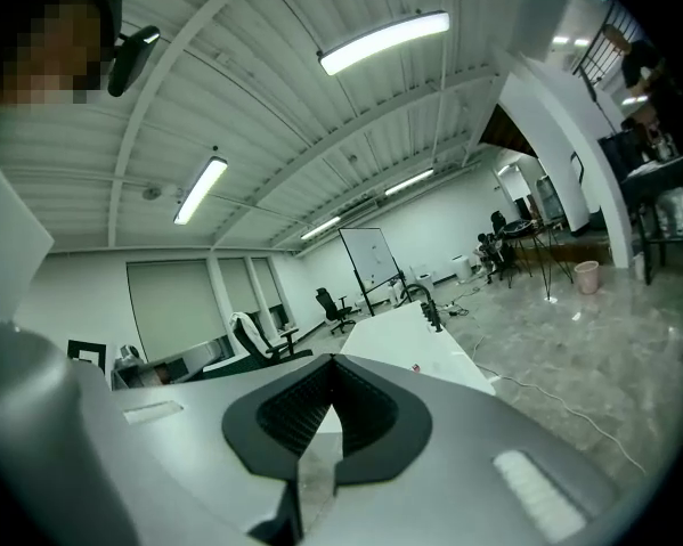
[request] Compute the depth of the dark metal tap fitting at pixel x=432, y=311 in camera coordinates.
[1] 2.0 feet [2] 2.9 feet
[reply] 2
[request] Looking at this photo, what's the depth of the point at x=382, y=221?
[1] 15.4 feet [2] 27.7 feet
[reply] 1
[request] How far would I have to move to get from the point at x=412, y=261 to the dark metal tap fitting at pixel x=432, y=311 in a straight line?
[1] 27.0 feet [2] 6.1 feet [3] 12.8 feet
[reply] 3
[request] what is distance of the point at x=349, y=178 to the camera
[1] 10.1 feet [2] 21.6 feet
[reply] 1
